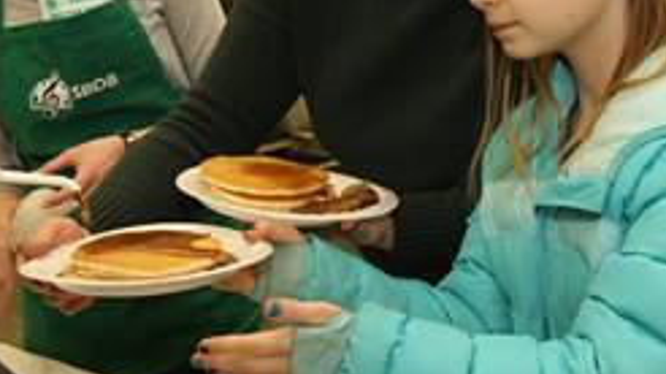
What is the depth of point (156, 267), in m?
1.378
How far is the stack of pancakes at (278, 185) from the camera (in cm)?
171.4
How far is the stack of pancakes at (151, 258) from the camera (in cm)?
146.7
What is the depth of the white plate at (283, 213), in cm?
161.4
